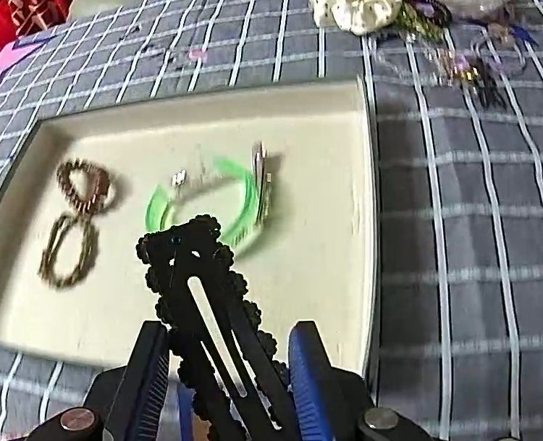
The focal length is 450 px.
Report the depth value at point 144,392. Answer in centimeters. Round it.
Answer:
Approx. 9 cm.
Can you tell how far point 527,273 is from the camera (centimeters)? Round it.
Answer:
Approx. 23 cm.
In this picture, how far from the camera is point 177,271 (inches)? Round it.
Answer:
Approx. 5 in.
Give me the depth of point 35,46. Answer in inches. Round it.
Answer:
Approx. 22 in.
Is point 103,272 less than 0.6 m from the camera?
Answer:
Yes.
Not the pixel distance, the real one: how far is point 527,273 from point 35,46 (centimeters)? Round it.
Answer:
Approx. 65 cm.
